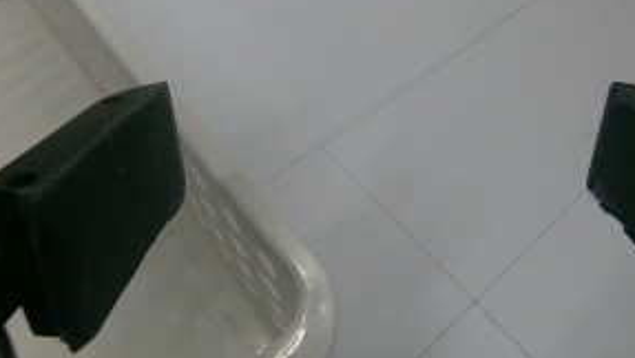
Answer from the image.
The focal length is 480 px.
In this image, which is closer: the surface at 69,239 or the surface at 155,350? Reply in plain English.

Depth-wise, of the surface at 69,239 and the surface at 155,350, the nearer is the surface at 69,239.

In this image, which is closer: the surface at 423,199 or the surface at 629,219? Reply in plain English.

Depth-wise, of the surface at 423,199 and the surface at 629,219, the nearer is the surface at 629,219.

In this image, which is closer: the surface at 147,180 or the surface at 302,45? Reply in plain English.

Depth-wise, of the surface at 147,180 and the surface at 302,45, the nearer is the surface at 147,180.

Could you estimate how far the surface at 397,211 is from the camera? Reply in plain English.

The surface at 397,211 appears at a camera distance of 19.8cm.

